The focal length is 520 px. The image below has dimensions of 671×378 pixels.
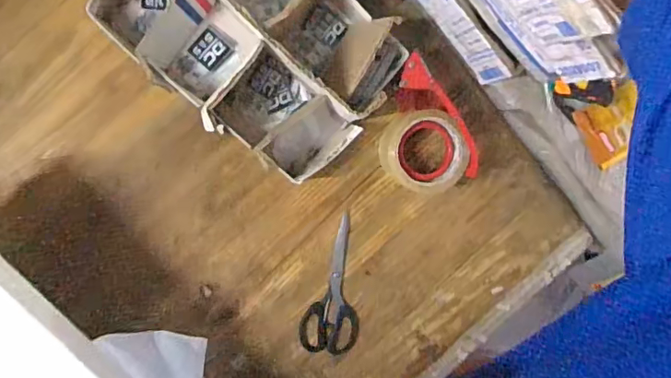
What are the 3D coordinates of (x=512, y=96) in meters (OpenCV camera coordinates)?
(0.230, -0.120, 0.675)

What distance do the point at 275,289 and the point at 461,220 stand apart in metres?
0.271

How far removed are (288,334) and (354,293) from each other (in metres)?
0.103

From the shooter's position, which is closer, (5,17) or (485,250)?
(5,17)

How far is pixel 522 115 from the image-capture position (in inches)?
27.01

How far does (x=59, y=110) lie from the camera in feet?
2.044

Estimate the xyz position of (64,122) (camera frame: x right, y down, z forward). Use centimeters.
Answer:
(-32.6, -8.0, 62.6)

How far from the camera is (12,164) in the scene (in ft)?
2.018

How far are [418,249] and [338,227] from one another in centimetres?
11.9

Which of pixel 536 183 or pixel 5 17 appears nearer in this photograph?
pixel 5 17

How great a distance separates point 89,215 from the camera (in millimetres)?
644

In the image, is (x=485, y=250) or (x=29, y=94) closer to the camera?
(x=29, y=94)

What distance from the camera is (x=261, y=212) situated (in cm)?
66.8

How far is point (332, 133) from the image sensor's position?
66.1cm

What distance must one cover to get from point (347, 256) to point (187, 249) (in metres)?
0.206

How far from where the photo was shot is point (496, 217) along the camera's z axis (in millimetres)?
724

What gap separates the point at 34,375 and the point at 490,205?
0.568 meters

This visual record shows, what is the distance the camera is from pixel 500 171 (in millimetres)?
719

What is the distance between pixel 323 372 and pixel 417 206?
0.257 metres

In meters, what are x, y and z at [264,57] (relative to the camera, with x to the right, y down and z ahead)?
(-0.088, -0.163, 0.648)

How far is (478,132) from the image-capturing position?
70.4cm
